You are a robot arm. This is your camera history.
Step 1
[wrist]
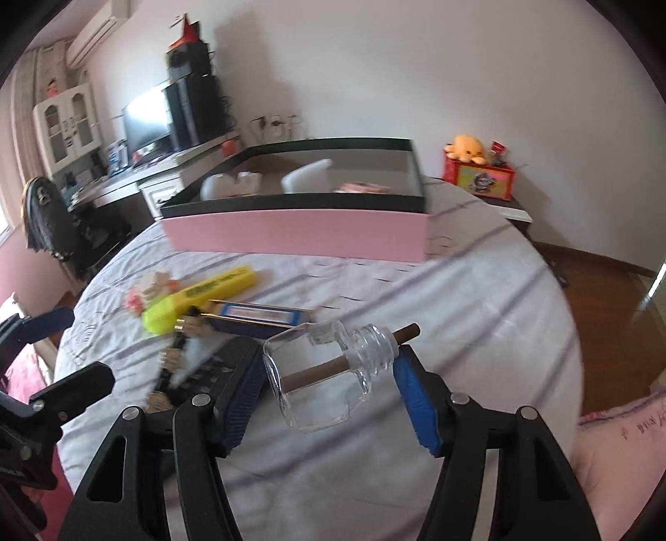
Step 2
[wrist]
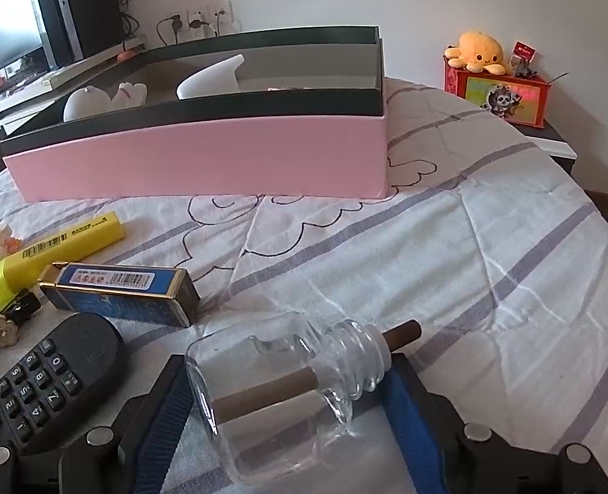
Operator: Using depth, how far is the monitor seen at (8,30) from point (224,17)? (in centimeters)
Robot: 97.4 centimetres.
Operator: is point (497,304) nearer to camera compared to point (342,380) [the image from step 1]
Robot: No.
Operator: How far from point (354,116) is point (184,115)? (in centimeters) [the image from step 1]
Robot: 81.8 centimetres.
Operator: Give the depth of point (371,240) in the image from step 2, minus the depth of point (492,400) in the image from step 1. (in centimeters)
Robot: 5.5 centimetres.
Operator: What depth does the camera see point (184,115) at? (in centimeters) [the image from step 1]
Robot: 85.8 centimetres.
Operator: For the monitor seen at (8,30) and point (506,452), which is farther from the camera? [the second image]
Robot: The monitor seen at (8,30).
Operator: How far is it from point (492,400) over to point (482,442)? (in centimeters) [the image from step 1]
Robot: 7.7 centimetres.
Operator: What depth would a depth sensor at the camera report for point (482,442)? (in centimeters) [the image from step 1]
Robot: 5.2 centimetres.
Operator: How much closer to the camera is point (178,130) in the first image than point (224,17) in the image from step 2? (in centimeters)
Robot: 22.0 centimetres.
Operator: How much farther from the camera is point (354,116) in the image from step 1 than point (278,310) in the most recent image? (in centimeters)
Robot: 92.1 centimetres.
